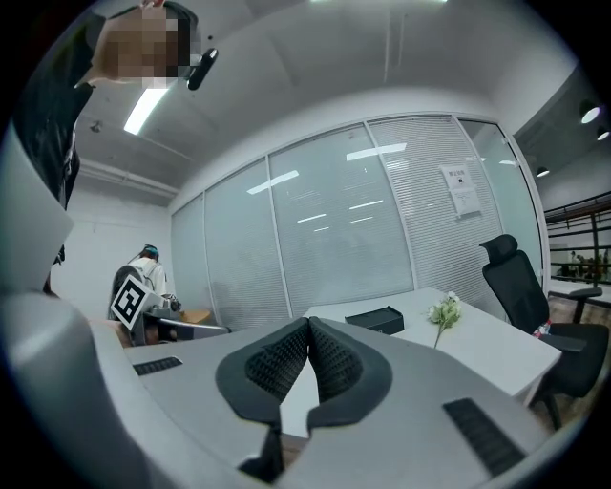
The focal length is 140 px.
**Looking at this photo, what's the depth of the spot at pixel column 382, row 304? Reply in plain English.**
Looks like 944 mm.

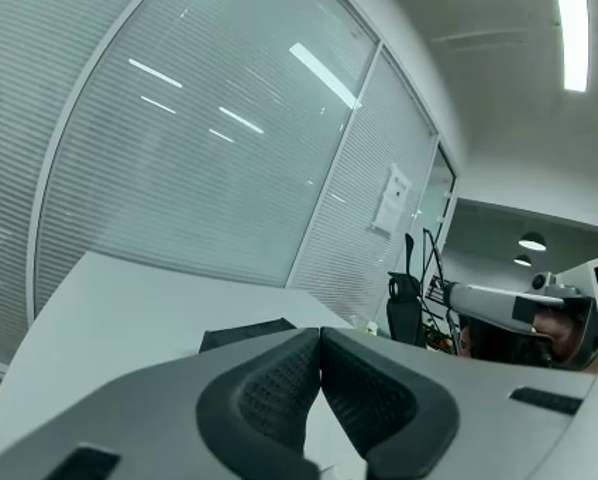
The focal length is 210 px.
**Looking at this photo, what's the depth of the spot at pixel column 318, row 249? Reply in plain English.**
Looks like 1244 mm.

